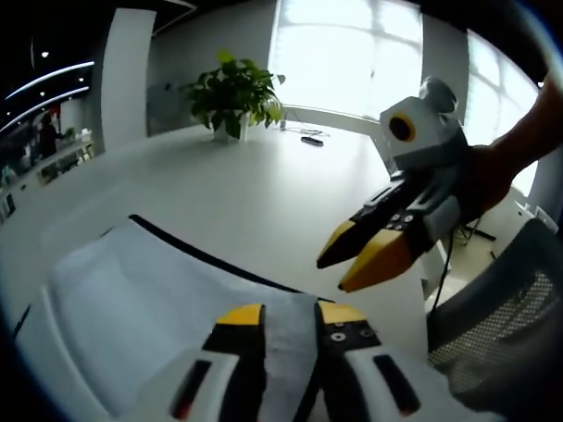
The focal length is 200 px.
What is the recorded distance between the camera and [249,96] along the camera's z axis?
535 mm

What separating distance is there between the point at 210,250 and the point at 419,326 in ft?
0.782

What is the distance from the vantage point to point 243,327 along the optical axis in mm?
81

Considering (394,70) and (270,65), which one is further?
(270,65)

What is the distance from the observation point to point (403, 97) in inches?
62.00

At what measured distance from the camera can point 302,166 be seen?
1.615 feet

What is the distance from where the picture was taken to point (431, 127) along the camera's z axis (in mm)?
104

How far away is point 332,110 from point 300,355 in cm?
228.4

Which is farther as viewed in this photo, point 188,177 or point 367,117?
point 367,117

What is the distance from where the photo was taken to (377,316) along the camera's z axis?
0.146 metres

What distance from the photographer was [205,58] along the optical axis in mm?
2030

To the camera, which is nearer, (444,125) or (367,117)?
(444,125)

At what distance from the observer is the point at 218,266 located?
0.618ft

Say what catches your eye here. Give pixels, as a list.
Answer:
- plant (232, 94)

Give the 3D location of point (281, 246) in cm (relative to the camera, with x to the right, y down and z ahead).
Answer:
(-0.1, 4.1, 22.4)

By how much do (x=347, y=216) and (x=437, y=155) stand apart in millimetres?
194

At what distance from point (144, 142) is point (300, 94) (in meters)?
1.850

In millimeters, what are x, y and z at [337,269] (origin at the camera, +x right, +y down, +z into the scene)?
(60, 63, 197)
